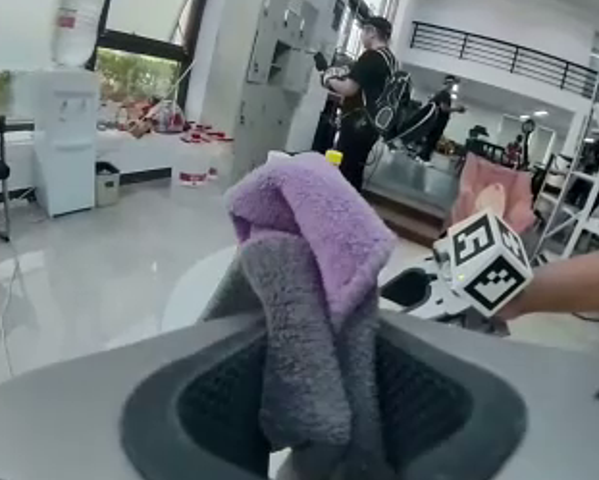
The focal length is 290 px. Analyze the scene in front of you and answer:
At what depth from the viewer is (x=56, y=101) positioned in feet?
3.813

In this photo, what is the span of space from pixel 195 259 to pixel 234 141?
3.625 feet

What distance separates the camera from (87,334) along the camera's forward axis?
106.0 cm

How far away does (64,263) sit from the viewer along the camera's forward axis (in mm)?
1275

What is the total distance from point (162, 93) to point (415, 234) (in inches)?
105.70

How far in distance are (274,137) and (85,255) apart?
6.583ft

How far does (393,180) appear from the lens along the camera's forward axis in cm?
350.6

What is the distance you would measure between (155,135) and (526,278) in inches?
99.46

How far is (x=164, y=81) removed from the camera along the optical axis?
88.56 inches

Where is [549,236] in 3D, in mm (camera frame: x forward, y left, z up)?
(2377, -2474, -96)

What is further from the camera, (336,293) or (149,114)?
(149,114)

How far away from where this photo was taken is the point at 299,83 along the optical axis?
8.457ft

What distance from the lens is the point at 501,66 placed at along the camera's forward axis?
5.517m

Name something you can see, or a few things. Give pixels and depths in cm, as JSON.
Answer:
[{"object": "cloth", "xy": [312, 266], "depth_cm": 9.9}]

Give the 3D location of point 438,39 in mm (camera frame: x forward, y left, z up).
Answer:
(5960, -3742, 5153)

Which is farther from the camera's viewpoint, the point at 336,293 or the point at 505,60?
the point at 505,60

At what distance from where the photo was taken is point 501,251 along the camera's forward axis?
0.251m

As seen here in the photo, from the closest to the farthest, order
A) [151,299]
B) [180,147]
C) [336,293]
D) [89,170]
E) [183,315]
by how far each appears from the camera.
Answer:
[336,293] → [183,315] → [151,299] → [89,170] → [180,147]
